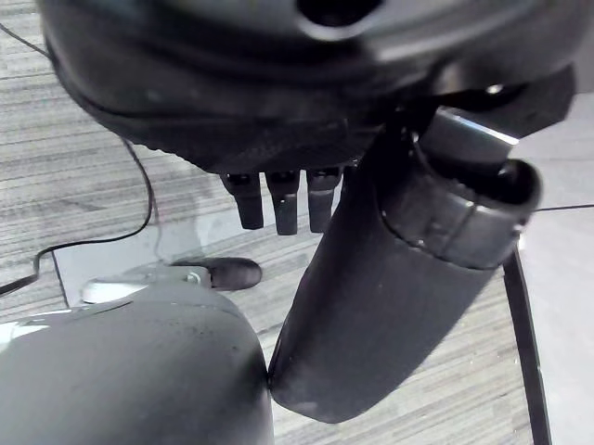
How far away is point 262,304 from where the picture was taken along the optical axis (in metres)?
0.639

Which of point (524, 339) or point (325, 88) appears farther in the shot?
point (524, 339)

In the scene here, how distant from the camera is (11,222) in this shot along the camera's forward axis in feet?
1.674

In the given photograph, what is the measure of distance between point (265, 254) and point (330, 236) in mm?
589

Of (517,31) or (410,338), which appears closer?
(517,31)

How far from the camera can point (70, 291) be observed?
0.540 m

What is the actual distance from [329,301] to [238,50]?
5.4 cm

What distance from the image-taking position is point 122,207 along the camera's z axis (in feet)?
1.836

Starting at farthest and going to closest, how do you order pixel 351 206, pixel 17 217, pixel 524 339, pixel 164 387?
pixel 524 339, pixel 17 217, pixel 164 387, pixel 351 206

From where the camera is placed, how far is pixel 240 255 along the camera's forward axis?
0.625m

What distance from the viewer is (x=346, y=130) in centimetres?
6.0

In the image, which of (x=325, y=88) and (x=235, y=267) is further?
(x=235, y=267)

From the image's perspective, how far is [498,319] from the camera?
2.700 feet

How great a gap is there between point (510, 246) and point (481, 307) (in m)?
0.903

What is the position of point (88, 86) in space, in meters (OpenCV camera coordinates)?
(-0.050, -0.033, 0.062)

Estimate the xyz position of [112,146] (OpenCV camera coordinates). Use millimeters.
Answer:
(-390, -175, 555)

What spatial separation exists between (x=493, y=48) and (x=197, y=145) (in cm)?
6.1

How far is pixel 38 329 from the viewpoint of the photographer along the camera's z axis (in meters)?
0.180

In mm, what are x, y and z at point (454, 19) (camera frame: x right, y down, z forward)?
(19, -28, 36)

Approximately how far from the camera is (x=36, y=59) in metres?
0.520

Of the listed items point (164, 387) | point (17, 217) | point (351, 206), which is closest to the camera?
point (351, 206)

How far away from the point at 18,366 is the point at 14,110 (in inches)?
24.41

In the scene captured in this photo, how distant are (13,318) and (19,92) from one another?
424 mm
